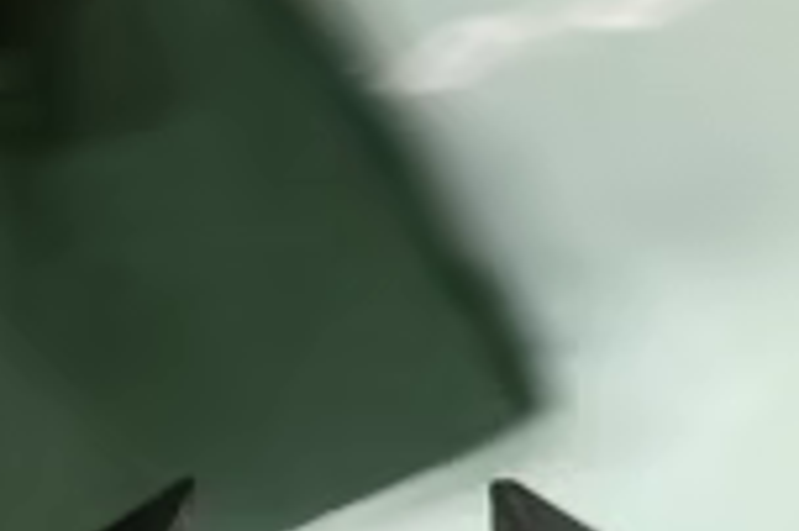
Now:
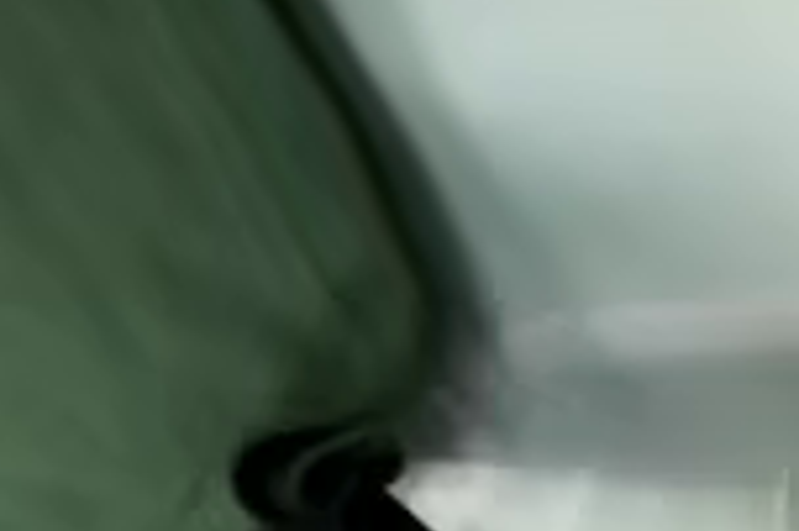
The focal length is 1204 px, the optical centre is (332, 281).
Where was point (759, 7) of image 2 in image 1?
out of view
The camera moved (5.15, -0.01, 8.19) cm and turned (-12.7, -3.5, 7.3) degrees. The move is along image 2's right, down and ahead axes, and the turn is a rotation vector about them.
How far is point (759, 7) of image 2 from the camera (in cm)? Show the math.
Same point in image 1: out of view, so can't triangulate
Depth ≈ 10.9 cm
